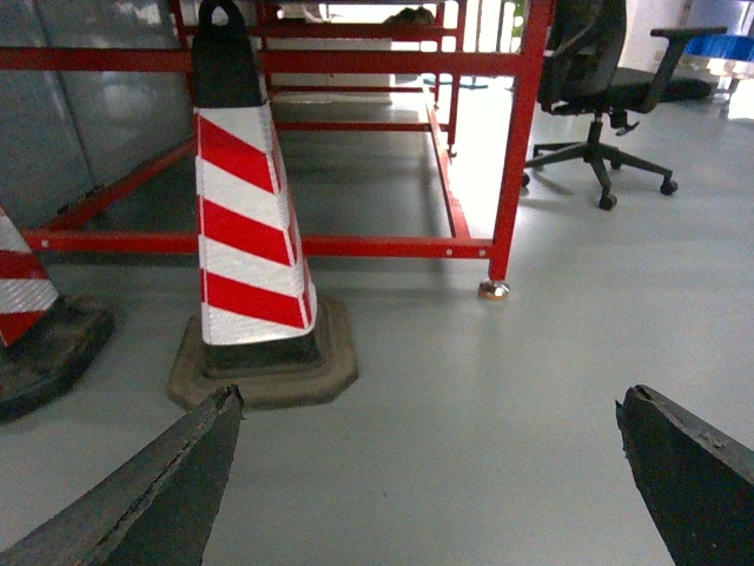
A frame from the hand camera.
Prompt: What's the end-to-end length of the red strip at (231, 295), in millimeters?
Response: Measured along its longest side, the red strip at (231, 295) is about 176 millimeters.

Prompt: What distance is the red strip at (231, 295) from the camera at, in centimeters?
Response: The red strip at (231, 295) appears at a camera distance of 84.8 centimeters.

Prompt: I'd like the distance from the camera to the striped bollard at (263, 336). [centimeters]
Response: The camera sees the striped bollard at (263, 336) at a depth of 88.9 centimeters.

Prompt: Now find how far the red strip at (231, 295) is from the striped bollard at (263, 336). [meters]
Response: Between the striped bollard at (263, 336) and the red strip at (231, 295), the distance is 0.099 meters.

